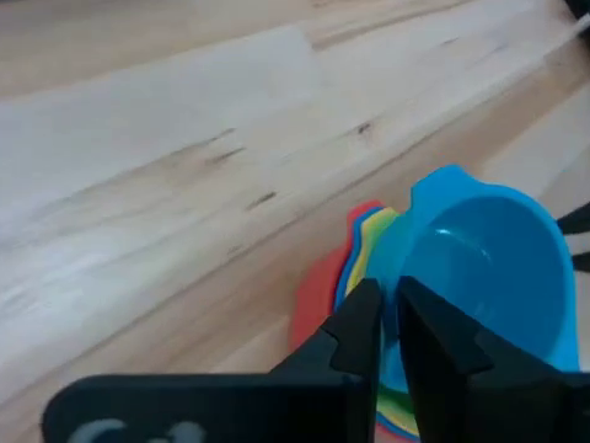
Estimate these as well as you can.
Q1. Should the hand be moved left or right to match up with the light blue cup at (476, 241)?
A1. right

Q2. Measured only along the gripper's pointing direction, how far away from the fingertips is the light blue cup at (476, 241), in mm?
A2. 32

